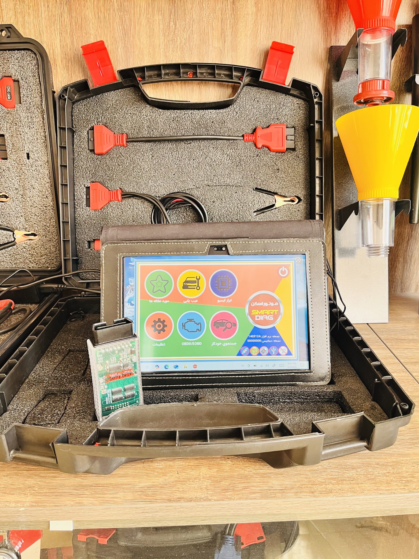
How far is the black wire at pixel (185, 138) from where the picture was taken? In centimeters, please.

Approximately 70.9 centimeters

Distance from camera to the foam insert at pixel (188, 160) minus distance to the circuit board module at pixel (115, 375): what is it? In centimeters, please.

Approximately 25.3 centimeters

Depth estimate for the tablet leather case at pixel (234, 245), please. In centimeters, please.

Approximately 55.1 centimeters

Now find how far the circuit board module at pixel (115, 375) is from the tablet leather case at pixel (234, 245). In centimeters, please.

Approximately 20.3 centimeters

How far apart, point to point, are the clear plastic cylinder at pixel (377, 225) and the tablet at pixel (221, 302)? In centimeters, please.

Approximately 26.6 centimeters

please estimate depth for the clear plastic cylinder at pixel (377, 225)
In centimeters, please.

Approximately 64.6 centimeters

distance camera the tablet at pixel (221, 302)
In centimeters, please.

Approximately 53.9 centimeters

